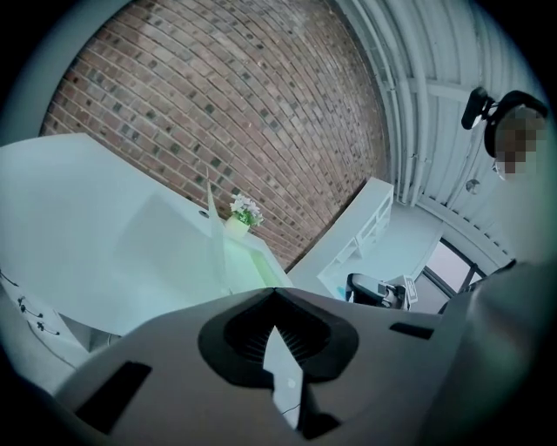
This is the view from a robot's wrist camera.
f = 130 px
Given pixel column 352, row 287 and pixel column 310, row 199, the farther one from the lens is pixel column 310, row 199.
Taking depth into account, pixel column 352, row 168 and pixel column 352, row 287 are 1.207 meters apart.
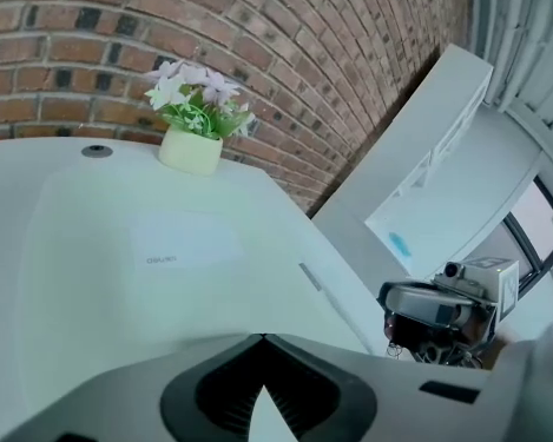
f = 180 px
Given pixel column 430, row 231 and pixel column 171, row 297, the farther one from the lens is pixel column 430, row 231.
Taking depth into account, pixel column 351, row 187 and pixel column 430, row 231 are 1.220 meters apart.
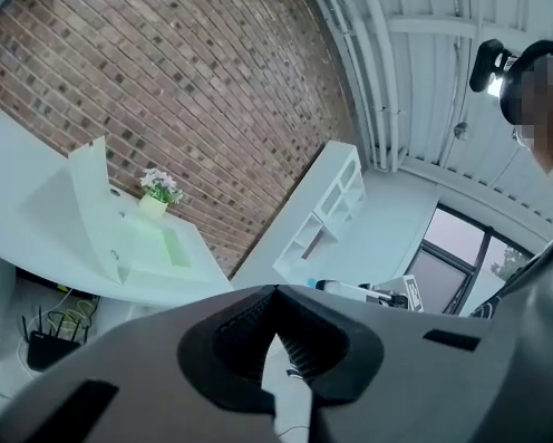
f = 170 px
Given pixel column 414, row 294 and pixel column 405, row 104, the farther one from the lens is pixel column 405, row 104.
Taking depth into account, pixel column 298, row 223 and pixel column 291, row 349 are 1.144 meters apart.
